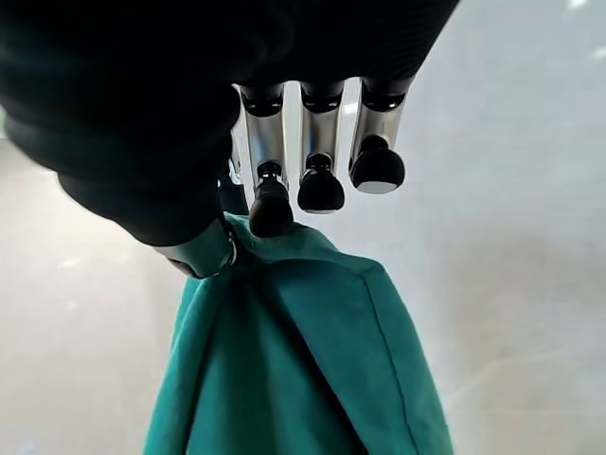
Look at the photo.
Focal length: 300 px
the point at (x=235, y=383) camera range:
8.6 cm.
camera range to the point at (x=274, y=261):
10.2 cm.
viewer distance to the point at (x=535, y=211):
26.5 cm.
